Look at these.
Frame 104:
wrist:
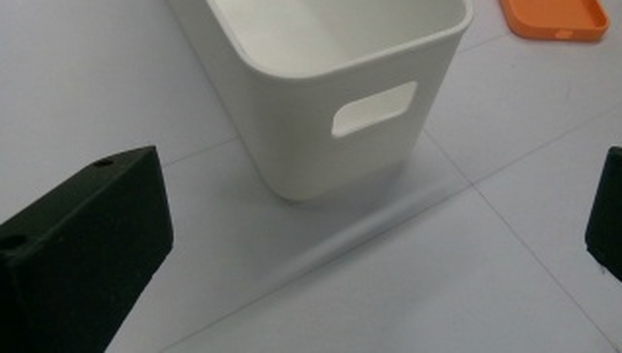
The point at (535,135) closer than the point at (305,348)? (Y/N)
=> N
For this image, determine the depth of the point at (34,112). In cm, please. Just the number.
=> 26.0
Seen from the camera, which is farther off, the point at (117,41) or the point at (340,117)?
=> point at (117,41)
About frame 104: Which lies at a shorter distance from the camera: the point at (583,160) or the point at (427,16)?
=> point at (427,16)
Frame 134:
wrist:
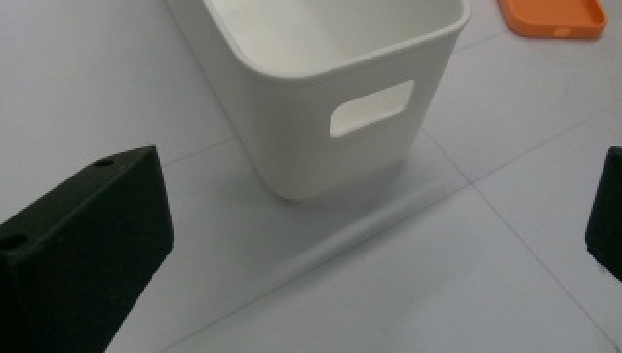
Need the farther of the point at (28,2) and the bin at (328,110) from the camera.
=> point at (28,2)
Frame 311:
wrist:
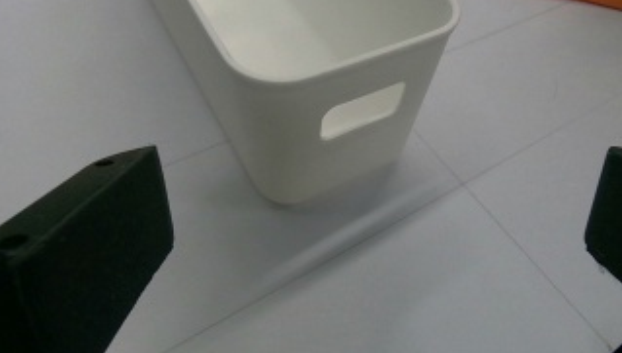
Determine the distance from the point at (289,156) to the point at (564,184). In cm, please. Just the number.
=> 16.5
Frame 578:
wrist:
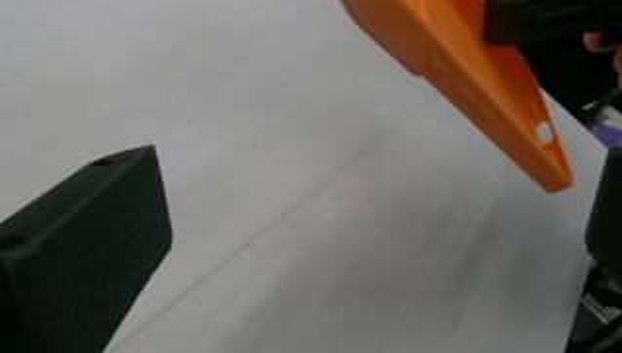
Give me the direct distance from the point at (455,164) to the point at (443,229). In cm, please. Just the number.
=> 7.0
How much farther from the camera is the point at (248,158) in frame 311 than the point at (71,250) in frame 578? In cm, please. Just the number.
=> 14.3
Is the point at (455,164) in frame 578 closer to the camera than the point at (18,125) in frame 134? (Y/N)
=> N
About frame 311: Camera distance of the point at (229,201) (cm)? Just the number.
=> 22.5
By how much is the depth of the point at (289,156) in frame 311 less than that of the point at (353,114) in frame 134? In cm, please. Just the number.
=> 7.4
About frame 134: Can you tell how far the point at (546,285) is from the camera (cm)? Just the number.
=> 19.7
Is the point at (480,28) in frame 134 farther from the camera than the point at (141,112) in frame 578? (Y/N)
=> Y
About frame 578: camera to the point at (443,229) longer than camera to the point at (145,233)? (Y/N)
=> Y
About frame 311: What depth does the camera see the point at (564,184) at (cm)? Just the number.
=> 23.3
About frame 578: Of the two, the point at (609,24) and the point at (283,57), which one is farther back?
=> point at (283,57)
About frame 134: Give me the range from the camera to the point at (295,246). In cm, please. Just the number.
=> 21.0
